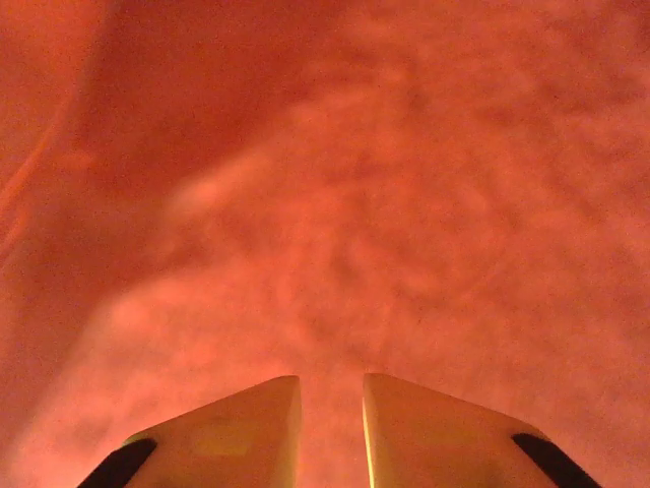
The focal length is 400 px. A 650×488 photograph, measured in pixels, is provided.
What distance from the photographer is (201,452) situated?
0.203 feet

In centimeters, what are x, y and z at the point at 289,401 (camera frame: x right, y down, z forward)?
(-0.7, 3.1, 7.7)

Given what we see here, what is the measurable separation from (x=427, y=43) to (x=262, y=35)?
0.075 metres

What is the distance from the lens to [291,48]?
17.9 cm

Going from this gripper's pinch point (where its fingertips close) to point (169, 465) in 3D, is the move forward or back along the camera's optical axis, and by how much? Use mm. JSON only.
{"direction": "back", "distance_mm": 35}

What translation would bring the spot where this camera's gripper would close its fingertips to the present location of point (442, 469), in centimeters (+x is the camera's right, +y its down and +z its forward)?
(1.6, -0.3, -3.6)

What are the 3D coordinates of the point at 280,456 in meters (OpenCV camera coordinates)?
(-0.008, 0.034, 0.063)

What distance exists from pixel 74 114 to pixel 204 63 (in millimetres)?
65

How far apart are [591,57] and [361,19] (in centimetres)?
9.9

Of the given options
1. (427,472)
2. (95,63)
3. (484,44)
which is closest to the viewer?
(427,472)

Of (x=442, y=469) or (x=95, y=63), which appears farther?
(x=95, y=63)

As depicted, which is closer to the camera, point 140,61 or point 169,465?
point 169,465

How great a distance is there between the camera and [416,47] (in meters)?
0.172

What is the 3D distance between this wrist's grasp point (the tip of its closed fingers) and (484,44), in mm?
158

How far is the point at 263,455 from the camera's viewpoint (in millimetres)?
59

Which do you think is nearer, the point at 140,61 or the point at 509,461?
the point at 509,461

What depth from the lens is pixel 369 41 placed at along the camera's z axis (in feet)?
0.577

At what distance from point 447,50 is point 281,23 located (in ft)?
0.253

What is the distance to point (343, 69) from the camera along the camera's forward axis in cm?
17.3

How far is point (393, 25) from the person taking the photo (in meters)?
0.177

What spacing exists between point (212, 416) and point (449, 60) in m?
0.164

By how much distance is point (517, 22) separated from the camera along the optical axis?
6.69 inches

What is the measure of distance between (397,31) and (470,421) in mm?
165

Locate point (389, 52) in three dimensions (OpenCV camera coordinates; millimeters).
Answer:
(27, -84, 173)

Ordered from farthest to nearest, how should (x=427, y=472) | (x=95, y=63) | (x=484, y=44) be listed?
1. (x=95, y=63)
2. (x=484, y=44)
3. (x=427, y=472)

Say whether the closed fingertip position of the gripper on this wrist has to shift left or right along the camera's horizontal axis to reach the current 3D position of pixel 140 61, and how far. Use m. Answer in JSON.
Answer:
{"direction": "left", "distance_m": 0.091}

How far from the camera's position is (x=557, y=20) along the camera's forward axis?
16.8cm
